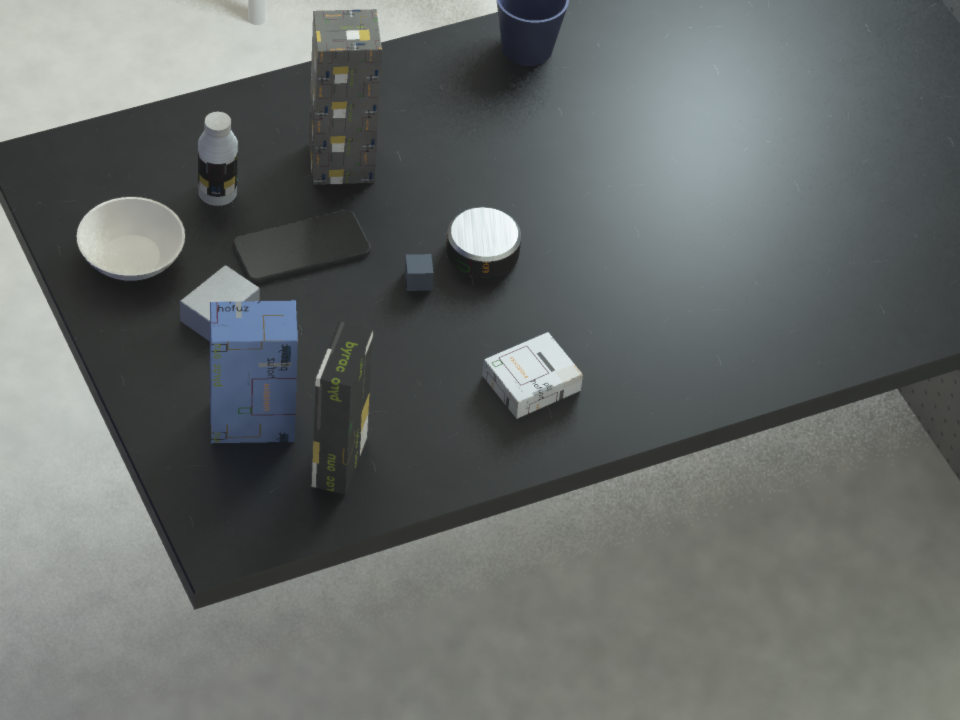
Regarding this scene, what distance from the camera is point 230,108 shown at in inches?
153.41

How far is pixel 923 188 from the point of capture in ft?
12.736

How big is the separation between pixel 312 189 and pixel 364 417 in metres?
0.400

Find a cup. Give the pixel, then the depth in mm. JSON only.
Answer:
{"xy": [530, 29], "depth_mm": 3915}

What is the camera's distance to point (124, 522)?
4.295 m

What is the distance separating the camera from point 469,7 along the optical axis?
196.41 inches

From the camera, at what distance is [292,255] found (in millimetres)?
3735

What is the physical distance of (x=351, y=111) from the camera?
373.7 cm

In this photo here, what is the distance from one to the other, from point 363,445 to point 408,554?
0.745m

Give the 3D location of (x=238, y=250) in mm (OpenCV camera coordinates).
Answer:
(-277, -125, 3735)

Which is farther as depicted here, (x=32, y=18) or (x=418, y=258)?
(x=32, y=18)

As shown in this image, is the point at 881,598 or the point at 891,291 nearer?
the point at 891,291

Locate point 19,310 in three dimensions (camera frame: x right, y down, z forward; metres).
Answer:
(-0.640, -0.069, 4.527)

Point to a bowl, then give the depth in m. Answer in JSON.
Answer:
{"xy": [130, 238], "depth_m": 3.742}

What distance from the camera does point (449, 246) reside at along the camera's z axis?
12.265 feet

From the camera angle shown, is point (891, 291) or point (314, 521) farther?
point (891, 291)

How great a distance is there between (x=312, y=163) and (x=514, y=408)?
425 mm

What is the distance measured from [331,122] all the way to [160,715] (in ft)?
2.737

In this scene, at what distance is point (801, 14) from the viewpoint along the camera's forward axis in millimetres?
4069
